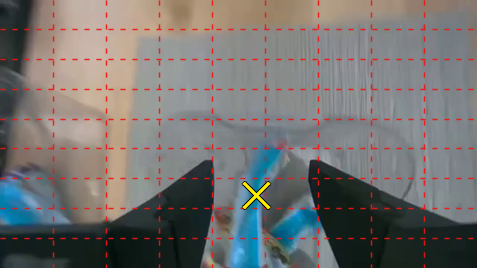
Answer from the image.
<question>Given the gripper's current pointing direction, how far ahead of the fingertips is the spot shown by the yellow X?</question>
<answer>8.2 cm</answer>
